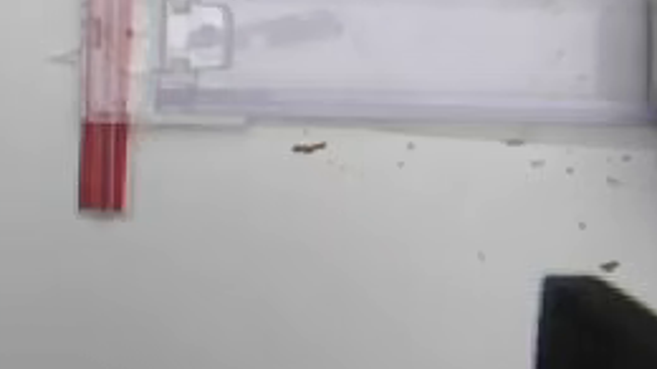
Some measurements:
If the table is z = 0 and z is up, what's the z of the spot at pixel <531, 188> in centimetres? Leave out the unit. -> 0.0
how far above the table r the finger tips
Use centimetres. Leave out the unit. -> 14.8
